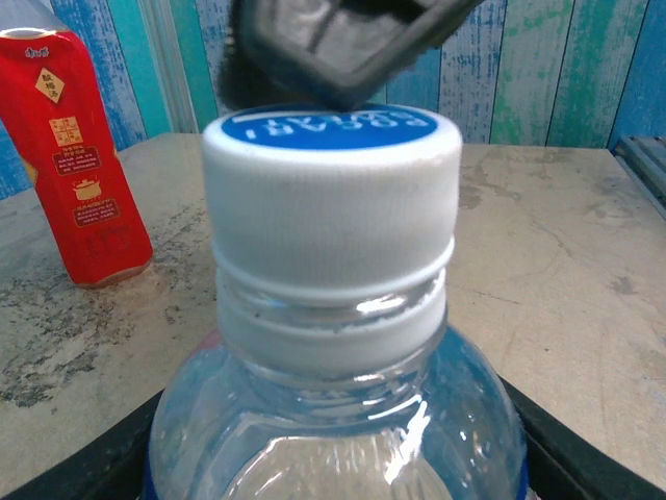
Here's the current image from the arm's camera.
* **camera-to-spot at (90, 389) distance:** 22.5 cm
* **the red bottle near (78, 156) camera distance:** 27.2 cm
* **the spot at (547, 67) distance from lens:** 55.5 cm
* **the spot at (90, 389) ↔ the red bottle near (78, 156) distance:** 15.3 cm
